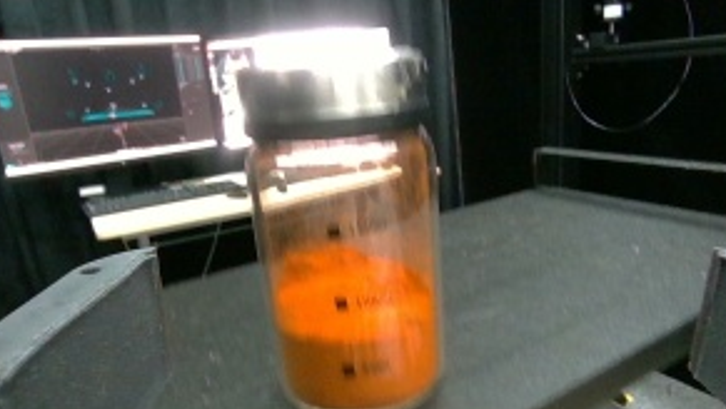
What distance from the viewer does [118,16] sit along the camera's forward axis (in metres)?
1.692

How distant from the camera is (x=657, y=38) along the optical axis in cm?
123.3

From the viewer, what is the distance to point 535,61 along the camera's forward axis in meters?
1.435

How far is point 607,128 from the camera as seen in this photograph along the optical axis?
1325mm

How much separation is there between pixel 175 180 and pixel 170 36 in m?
0.440

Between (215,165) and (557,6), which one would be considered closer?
(557,6)

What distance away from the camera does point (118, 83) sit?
157.4 cm

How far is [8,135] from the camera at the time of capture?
1.442m

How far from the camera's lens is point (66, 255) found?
176.2 cm

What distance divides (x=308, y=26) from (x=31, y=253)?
1.182m

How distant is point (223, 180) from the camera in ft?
5.700

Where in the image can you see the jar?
(350, 248)

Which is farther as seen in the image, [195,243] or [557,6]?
[195,243]

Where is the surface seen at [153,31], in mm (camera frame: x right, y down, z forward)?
(-659, -544, 1752)

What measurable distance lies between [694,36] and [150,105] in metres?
1.412

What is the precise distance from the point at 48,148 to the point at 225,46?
59.4 centimetres

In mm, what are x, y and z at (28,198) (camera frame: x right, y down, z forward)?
(-1039, -18, 1702)
